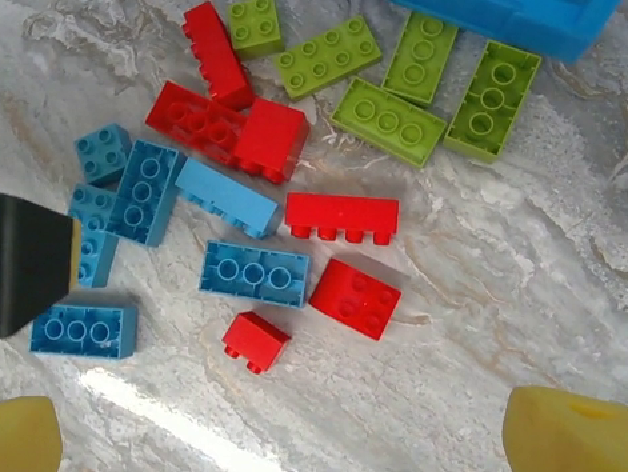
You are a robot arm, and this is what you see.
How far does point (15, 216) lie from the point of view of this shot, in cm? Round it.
20 centimeters.

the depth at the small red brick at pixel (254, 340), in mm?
297 millimeters.

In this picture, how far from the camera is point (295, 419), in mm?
321 millimeters.

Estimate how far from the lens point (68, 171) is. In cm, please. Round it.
35 centimeters.

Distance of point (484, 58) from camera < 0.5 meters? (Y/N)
Y.

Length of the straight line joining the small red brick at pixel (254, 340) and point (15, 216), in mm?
146 millimeters.

